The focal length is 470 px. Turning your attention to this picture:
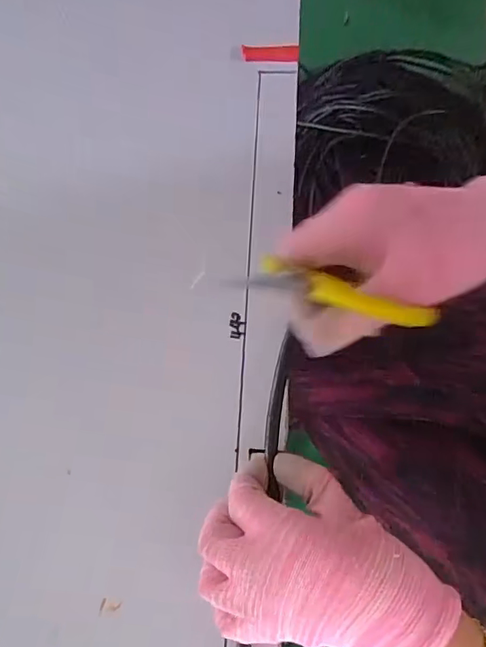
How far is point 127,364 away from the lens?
576 millimetres

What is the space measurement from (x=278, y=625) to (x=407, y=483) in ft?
0.759

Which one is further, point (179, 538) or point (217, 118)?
point (179, 538)

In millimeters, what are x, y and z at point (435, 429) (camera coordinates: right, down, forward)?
(173, 98, 416)

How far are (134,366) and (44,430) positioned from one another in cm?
13.1

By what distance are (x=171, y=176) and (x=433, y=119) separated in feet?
2.896

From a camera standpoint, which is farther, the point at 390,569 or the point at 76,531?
the point at 76,531

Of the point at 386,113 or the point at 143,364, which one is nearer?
the point at 143,364

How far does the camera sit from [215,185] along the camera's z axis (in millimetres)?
498

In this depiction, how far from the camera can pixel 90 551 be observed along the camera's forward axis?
1.631 feet

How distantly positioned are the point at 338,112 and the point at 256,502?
42.78 inches

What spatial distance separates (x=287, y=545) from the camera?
221 mm

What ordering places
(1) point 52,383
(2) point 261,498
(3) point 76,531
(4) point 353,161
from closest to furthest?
1. (2) point 261,498
2. (3) point 76,531
3. (1) point 52,383
4. (4) point 353,161

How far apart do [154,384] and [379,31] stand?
1575 millimetres

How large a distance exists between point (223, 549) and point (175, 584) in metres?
0.328

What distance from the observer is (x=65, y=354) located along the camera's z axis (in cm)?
56.5

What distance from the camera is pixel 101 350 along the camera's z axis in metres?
0.572

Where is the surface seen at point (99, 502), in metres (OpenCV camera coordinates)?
(-0.171, 0.215, 0.528)

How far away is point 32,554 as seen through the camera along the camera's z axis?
47.8 centimetres

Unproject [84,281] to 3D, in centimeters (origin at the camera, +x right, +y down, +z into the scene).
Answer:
(-18.6, -4.5, 55.6)

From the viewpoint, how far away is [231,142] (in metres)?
0.462

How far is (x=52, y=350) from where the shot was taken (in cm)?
56.3

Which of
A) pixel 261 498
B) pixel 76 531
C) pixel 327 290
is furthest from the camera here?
pixel 76 531
